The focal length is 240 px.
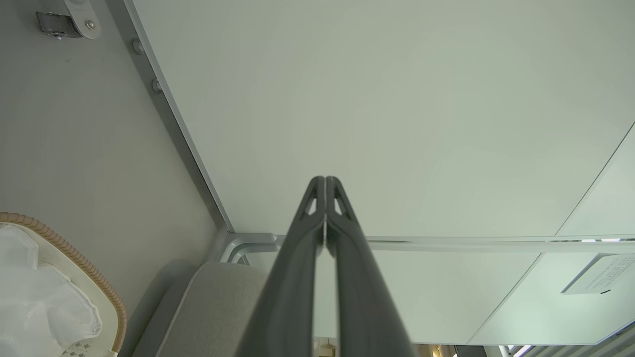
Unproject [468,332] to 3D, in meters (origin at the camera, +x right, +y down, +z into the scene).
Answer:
(0.741, 0.800, 1.155)

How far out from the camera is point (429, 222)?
2.489 feet

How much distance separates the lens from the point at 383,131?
1.925 feet

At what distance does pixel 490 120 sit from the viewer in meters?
0.538

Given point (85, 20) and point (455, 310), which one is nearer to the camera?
point (85, 20)

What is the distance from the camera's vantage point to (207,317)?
54.3 cm

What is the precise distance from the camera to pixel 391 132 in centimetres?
58.6

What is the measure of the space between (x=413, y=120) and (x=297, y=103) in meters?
0.272

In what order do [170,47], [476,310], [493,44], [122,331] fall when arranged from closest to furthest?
[122,331], [493,44], [170,47], [476,310]

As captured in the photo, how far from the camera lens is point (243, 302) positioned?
0.571 m

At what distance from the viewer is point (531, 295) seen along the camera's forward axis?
2.996 ft

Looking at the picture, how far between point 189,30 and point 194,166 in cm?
43.1

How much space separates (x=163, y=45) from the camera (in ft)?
1.675

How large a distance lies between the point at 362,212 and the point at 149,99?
2.202 feet

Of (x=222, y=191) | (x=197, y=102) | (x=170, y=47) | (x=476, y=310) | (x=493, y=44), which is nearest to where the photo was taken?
(x=493, y=44)

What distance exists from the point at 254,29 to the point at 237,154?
0.322 metres

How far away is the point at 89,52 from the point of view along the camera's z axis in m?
0.451

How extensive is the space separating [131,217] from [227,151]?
272 millimetres

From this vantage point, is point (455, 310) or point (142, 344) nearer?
point (142, 344)

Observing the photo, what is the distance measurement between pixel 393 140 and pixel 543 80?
0.322m

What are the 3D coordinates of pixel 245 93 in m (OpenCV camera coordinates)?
(-0.170, -0.181, 0.562)

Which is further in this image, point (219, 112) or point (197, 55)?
point (219, 112)

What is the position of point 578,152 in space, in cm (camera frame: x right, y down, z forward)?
(63.4, -4.4, 55.9)
